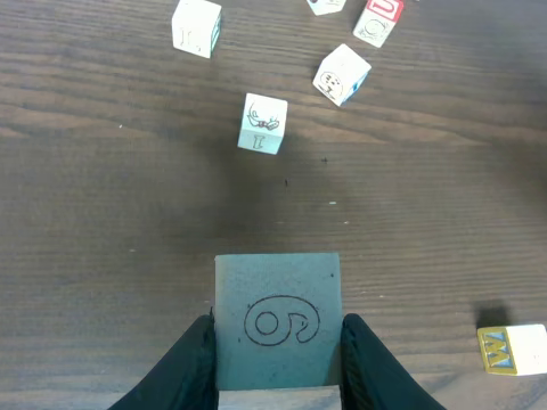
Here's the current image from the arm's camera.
**Depth-wise, the spot at pixel (45, 372) or the spot at pixel (527, 18): which comes first?**
the spot at pixel (45, 372)

**quick q: the spot at pixel (513, 21) under 6.9 inches from the cam? Yes or no?**
no

**Between the spot at pixel (51, 329) and the spot at pixel (171, 46), which is nearer the lens?**
the spot at pixel (51, 329)

**Which is at less depth: the spot at pixel (32, 169) or the spot at pixel (305, 301)?**
the spot at pixel (305, 301)

**how far away is the spot at pixel (51, 329) from the spot at pixel (32, 169)**
4.1 inches

